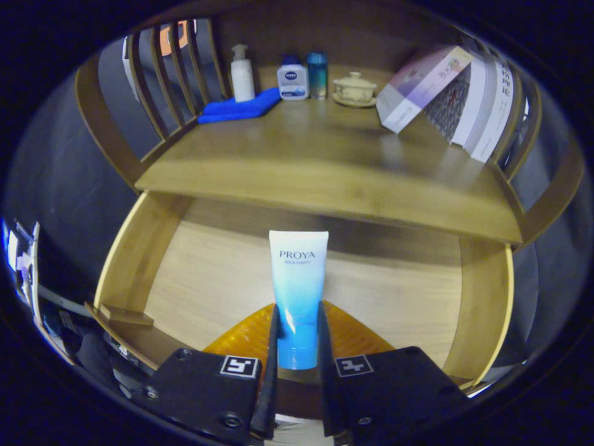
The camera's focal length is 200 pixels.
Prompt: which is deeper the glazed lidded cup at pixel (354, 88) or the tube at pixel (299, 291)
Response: the glazed lidded cup

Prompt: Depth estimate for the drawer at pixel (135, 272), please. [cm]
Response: approx. 21.6 cm

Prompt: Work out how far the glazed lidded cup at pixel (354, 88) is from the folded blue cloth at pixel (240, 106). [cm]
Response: approx. 20.8 cm

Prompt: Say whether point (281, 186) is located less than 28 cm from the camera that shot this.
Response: yes

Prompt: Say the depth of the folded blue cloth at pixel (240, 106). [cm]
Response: approx. 29.0 cm

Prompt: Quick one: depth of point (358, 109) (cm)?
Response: approx. 29.9 cm

